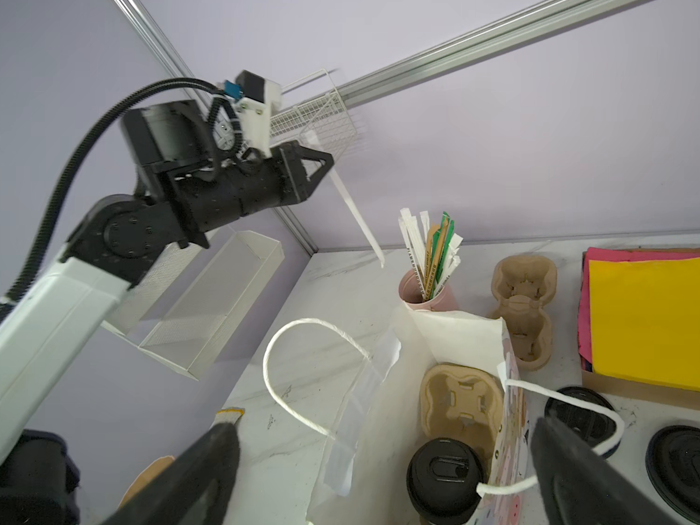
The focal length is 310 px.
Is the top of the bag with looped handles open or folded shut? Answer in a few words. Open at the top
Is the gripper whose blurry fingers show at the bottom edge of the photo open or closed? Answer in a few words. Open
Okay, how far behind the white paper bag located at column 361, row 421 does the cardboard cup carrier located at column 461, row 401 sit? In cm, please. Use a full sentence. The distance from the camera to the cardboard cup carrier located at column 461, row 401 minus the distance to the white paper bag located at column 361, row 421 comes out to 9.3 centimetres.
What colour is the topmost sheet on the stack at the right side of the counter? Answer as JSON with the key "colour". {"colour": "yellow"}
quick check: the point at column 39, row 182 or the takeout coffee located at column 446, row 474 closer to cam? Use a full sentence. Looking at the point at column 39, row 182 and the takeout coffee located at column 446, row 474, the camera sits closer to the takeout coffee located at column 446, row 474.
